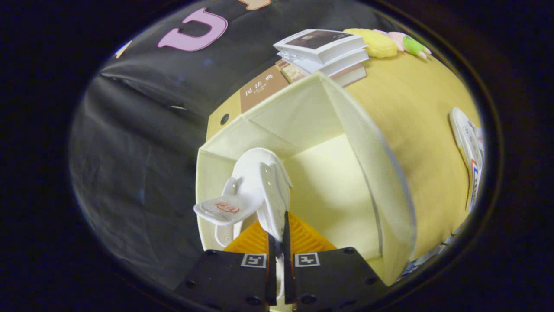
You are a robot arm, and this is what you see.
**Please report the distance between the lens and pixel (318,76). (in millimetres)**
It's 96mm away.

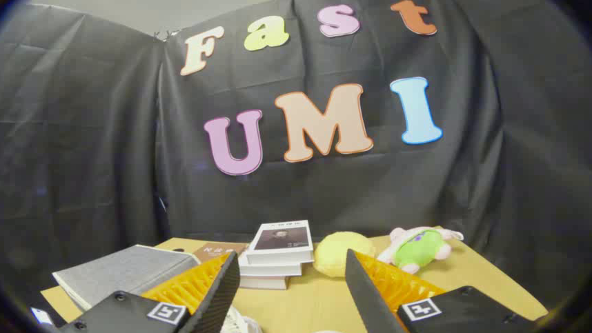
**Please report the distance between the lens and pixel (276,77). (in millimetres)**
It's 1015mm away.

